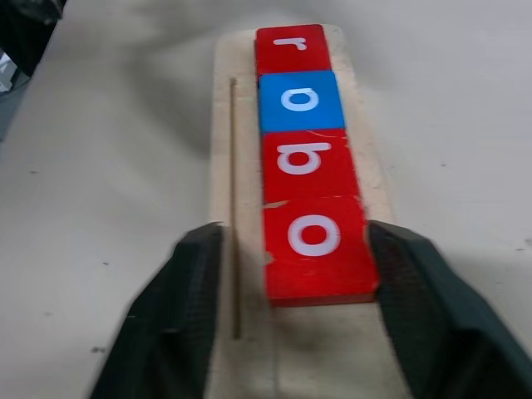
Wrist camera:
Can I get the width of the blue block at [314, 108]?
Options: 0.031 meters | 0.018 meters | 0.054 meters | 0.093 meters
0.031 meters
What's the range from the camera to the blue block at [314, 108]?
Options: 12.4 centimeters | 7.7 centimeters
12.4 centimeters
